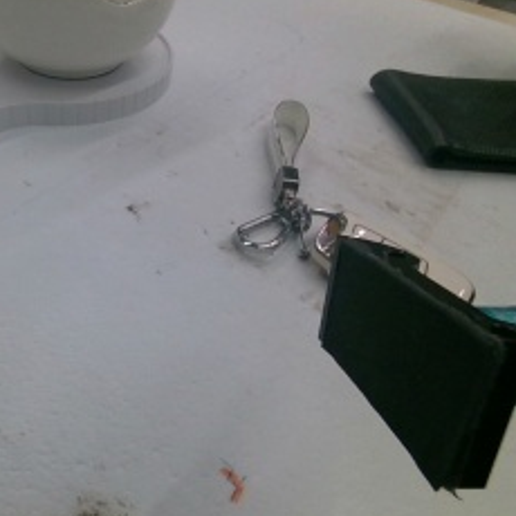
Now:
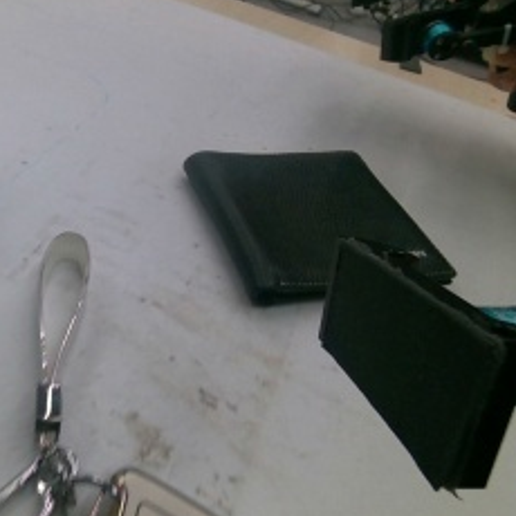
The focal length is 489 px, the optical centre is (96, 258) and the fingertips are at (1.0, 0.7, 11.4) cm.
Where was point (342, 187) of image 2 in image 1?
[511, 102]
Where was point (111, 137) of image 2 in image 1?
[308, 63]
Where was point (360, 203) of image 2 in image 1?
out of view
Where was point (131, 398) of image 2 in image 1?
[336, 197]
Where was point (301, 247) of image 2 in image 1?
[472, 130]
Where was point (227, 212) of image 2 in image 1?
[409, 106]
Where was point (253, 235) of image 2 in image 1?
[431, 119]
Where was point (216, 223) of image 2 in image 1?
[396, 118]
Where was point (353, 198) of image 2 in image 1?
out of view
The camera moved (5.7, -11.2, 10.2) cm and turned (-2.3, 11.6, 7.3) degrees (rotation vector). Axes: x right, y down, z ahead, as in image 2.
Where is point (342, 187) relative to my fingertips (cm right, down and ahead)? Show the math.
Same point in image 1: (511, 102)
Lens distortion: small
Corrected for the turn = (511, 102) rotated by (2.3, -11.6, -7.3) degrees = (348, 62)
Parallax in y = 62 - 187 = -125 px
Pixels from centre = 62 - 258 = -196 px
Depth = (focal length * move down - pixels from centre * move ahead) / parallax = (489 * (-11.2) - (-196) * 10.2) / (-125) = (-5476.8 - (-1999.2)) / (-125) = -3477.6 / (-125) = 27.8 cm
Right of the camera = (x - centre x) * depth / focal length = (342 - 96) * 27.8 / 489 = 14.0 cm
Down from the camera = (y - centre y) * depth / focal length = (187 - 258) * 27.8 / 489 = -4.0 cm
Offset = (right, down, depth) - fingertips = (14.0, -4.0, 27.8) - (1.0, 0.7, 11.4) = (13.0, -4.7, 16.4) cm
If I closed now, would that point be between the fingertips? no
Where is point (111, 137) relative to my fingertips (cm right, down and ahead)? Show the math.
Same point in image 1: (308, 63)
Lens distortion: small
Corrected for the turn = (308, 63) rotated by (2.3, -11.6, -7.3) degrees = (175, 34)
Parallax in y = 34 - 137 = -103 px
Pixels from centre = 34 - 258 = -224 px
Depth = (focal length * move down - pixels from centre * move ahead) / parallax = (489 * (-11.2) - (-224) * 10.2) / (-103) = (-5476.8 - (-2284.8)) / (-103) = -3192 / (-103) = 31.0 cm
Right of the camera = (x - centre x) * depth / focal length = (111 - 96) * 31.0 / 489 = 1.0 cm
Down from the camera = (y - centre y) * depth / focal length = (137 - 258) * 31.0 / 489 = -7.7 cm
Offset = (right, down, depth) - fingertips = (1.0, -7.7, 31.0) - (1.0, 0.7, 11.4) = (0.0, -8.4, 19.6) cm
If I closed now, would that point be between the fingertips? no
